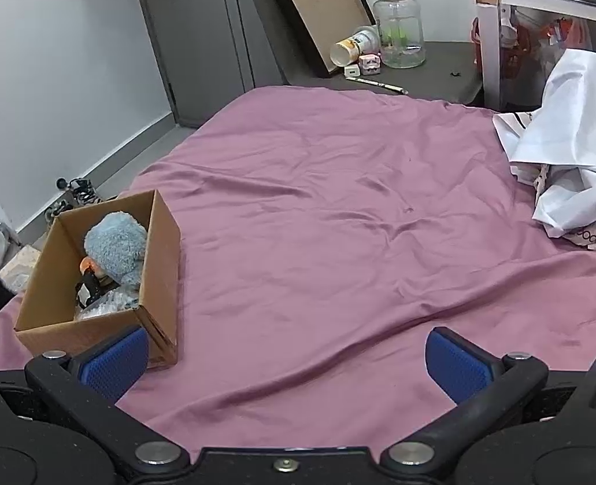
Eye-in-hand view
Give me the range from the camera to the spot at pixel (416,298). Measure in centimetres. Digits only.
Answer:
40.4
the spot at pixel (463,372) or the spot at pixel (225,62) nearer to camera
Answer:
spot at pixel (463,372)
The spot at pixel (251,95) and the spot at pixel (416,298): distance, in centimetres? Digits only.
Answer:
62.5
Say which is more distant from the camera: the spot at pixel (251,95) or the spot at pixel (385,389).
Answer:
spot at pixel (251,95)
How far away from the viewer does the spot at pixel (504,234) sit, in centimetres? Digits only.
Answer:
46.6
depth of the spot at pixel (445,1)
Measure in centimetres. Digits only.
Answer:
101.9
